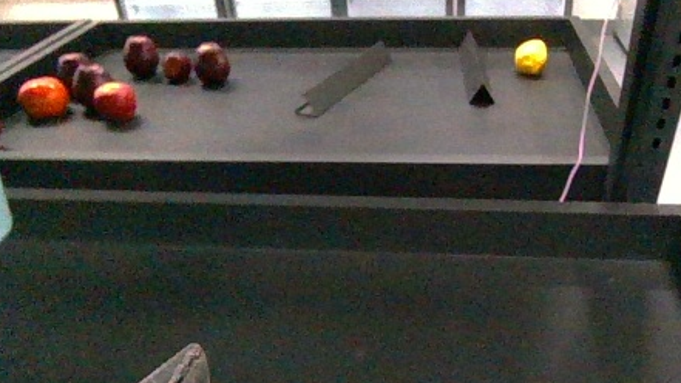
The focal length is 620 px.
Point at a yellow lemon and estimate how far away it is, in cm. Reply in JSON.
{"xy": [530, 53], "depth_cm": 128.9}
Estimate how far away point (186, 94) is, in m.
1.27
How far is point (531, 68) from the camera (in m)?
1.29
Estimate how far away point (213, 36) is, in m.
1.51
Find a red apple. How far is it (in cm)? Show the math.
Position in the image: (116, 102)
Edge pixels: (93, 102), (136, 102)
Size in pixels = 136 − 93 = 43 px
Real size ≈ 7.8 cm
Distance from the camera = focal length × real size ÷ size in pixels = 620 × 7.8 ÷ 43 = 112.5 cm
